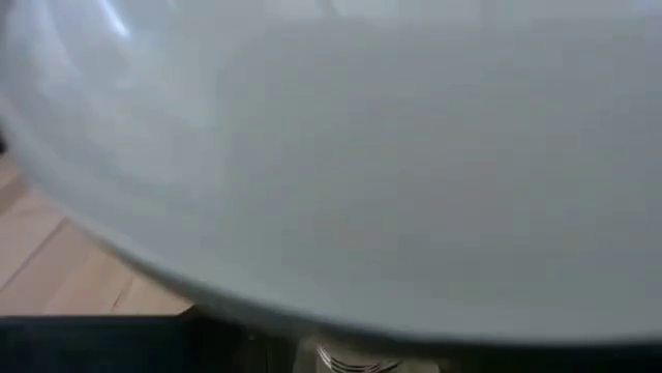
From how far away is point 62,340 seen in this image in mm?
35

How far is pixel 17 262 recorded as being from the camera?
0.25 metres

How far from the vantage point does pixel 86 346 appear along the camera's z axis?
0.116 feet

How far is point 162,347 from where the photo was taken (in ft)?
0.12

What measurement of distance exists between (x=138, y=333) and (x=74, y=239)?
0.988 ft

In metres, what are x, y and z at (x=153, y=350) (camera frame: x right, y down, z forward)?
(-0.019, 0.017, 0.036)

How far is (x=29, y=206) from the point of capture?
0.993ft

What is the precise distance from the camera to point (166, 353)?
3.6 centimetres

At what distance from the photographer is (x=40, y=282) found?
0.24 m

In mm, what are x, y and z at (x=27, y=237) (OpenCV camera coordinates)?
(-251, 39, 272)

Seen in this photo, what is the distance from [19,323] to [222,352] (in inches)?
0.85

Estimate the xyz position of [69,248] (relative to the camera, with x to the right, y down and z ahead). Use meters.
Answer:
(-0.208, 0.046, 0.262)

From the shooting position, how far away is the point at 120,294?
0.746 feet

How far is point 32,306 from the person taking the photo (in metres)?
0.22

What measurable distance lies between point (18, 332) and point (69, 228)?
1.012 ft
